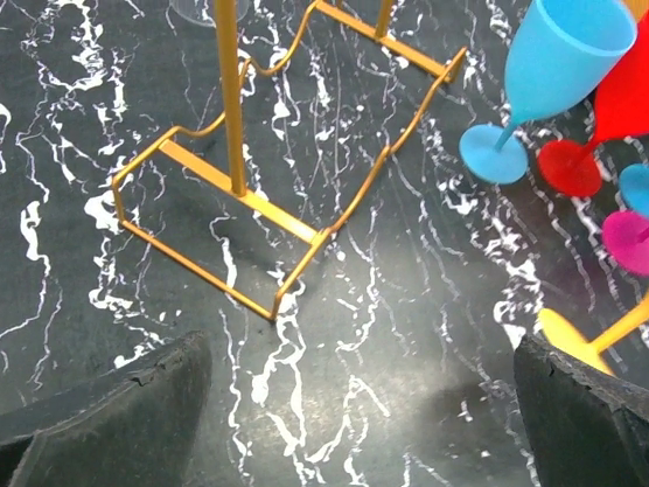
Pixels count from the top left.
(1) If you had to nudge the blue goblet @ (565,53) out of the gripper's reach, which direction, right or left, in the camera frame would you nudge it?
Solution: right
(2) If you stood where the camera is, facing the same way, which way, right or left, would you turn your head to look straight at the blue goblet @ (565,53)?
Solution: right
